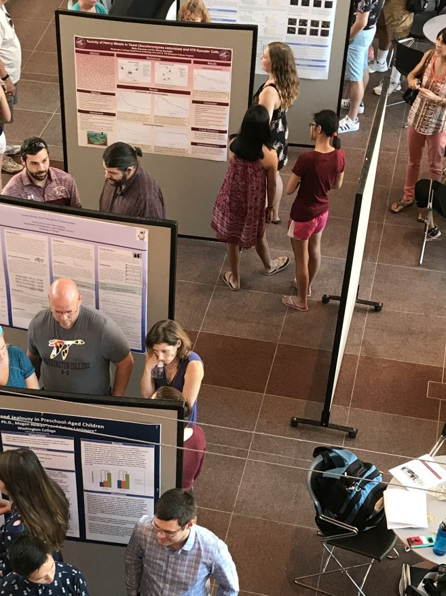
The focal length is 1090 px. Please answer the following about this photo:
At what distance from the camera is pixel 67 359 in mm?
5491

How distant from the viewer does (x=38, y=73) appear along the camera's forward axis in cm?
1045

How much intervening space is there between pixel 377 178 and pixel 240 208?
2.18 m

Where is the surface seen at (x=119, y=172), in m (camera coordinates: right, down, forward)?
(-0.59, -0.70, 6.27)

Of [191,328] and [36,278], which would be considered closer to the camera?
[36,278]

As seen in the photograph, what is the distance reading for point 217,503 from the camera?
6177mm

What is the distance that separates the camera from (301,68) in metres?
8.89

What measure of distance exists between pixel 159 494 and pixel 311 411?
7.34 ft

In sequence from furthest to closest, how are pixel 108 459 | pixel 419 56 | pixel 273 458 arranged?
pixel 419 56
pixel 273 458
pixel 108 459

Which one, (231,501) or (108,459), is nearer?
(108,459)

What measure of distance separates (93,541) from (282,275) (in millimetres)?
3562

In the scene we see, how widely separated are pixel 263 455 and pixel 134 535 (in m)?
2.11

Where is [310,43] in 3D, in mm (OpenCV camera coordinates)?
(650, -1915, 8761)

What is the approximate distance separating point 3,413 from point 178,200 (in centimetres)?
380

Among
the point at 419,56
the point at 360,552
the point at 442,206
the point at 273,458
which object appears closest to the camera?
the point at 360,552

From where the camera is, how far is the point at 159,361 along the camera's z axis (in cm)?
528

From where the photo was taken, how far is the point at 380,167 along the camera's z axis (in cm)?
937

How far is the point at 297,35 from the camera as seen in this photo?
8.75m

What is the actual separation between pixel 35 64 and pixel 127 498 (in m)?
6.70

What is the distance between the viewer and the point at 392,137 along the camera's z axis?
32.1 ft

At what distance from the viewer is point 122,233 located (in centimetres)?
560

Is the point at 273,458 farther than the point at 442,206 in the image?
No

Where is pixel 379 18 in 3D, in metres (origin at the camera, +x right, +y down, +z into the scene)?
(1.35, -2.43, 10.22)
